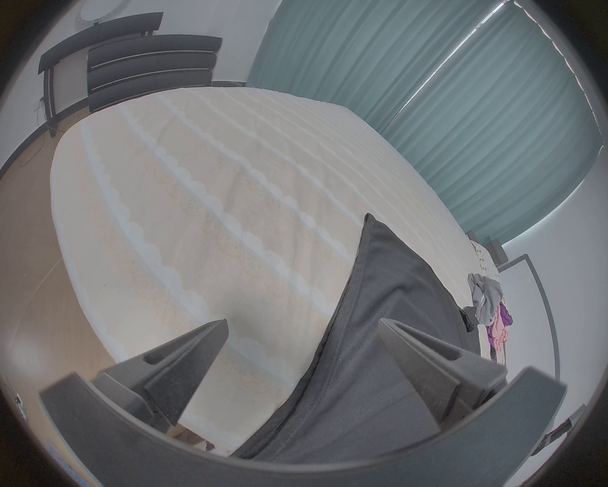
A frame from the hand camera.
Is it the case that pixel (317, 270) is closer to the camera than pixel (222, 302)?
no
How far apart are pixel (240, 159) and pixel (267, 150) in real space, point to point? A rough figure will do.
2 inches
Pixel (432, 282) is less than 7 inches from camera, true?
no
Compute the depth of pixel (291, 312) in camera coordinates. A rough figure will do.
6 inches
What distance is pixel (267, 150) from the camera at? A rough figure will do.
9 inches
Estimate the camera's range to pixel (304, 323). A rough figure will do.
6 inches
